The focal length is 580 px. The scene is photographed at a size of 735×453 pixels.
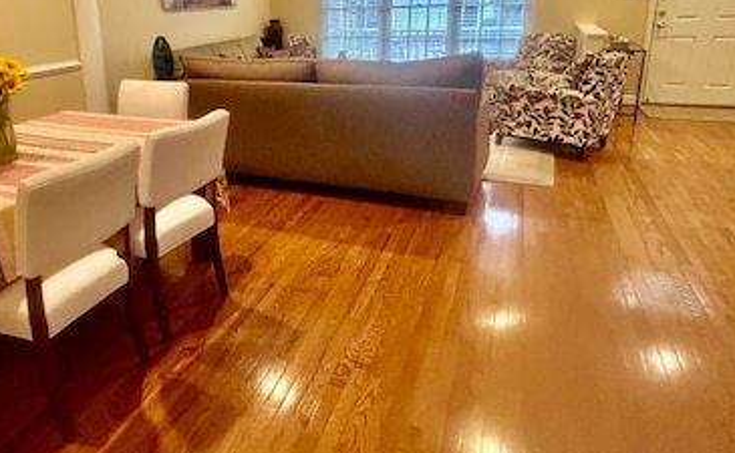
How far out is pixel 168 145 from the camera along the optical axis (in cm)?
192

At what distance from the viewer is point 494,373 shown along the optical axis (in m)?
2.13

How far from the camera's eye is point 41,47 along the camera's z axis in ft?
12.3

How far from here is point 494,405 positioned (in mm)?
1964

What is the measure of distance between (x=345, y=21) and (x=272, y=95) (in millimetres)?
3922

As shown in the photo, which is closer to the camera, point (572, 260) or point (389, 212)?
point (572, 260)

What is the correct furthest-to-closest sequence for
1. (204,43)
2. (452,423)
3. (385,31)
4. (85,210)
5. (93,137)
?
(385,31) > (204,43) > (93,137) > (452,423) > (85,210)

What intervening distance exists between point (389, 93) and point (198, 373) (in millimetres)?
2029

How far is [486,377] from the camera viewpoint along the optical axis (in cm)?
211

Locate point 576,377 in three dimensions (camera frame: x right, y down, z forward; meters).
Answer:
(0.70, 0.52, 2.14)

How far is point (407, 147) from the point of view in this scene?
3.51 metres

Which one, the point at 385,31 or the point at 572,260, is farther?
the point at 385,31

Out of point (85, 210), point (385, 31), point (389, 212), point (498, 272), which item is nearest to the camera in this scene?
point (85, 210)

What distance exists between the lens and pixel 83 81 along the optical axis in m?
4.16

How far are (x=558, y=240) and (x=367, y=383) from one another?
164 cm

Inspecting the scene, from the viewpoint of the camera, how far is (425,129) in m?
3.42

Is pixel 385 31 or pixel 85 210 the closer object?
pixel 85 210

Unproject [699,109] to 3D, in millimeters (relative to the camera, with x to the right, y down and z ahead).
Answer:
(3196, -1158, 6326)

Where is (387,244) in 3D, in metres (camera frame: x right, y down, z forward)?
(0.09, 0.10, 3.16)

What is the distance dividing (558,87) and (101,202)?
3.89m

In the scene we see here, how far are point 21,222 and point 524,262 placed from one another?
231 centimetres

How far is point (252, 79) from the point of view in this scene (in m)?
3.67

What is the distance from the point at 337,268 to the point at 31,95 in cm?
260
